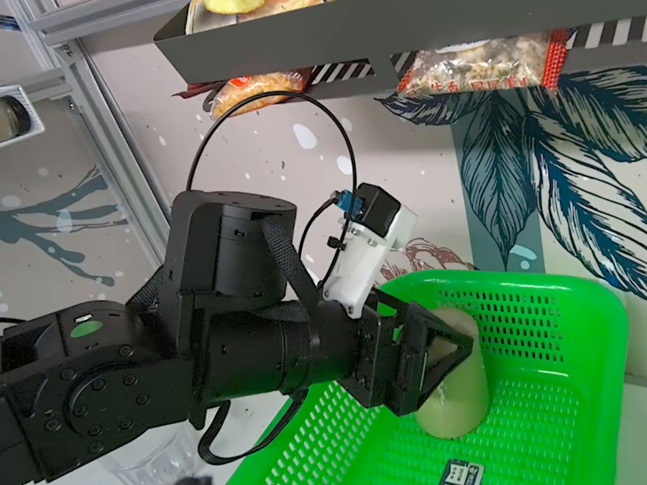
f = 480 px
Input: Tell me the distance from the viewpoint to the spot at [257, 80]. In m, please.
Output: Approx. 0.355 metres.
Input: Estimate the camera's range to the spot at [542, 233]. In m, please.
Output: Approx. 0.468 metres.
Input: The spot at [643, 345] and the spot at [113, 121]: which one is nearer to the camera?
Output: The spot at [643, 345].
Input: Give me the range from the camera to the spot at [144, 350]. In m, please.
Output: Approx. 0.303 metres.
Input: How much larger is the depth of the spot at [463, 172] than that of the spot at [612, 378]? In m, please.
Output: Approx. 0.170 metres.
